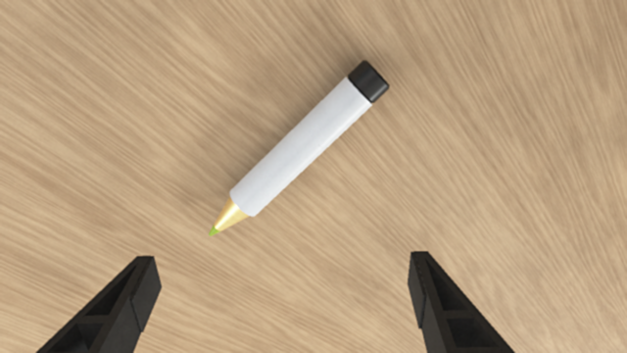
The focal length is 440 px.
If I want the fingers aimed exactly at the point at column 198, row 115, how do I shift them without going forward? Answer in cm. The move is 4.0 cm to the left and 0.7 cm up.
Does the point at column 15, row 293 lie on the left-hand or right-hand side of the gripper? Left, that's it.
How much left-right adjustment before the fingers are lined up with the marker? Answer in cm. Around 0.3 cm to the right.
What's the distance between the gripper's fingertips and the point at column 71, row 232? Answer in cm. About 13.3 cm straight-line.
how far ahead of the gripper tips is the marker along its axis
Answer in cm. 8.2 cm more.
To point my fingers straight at the point at column 15, row 293, up or down in my image? The gripper should go down.
Tell me the along-axis distance from the gripper's tips to the point at column 198, row 115. Answer in cm. 8.6 cm more.
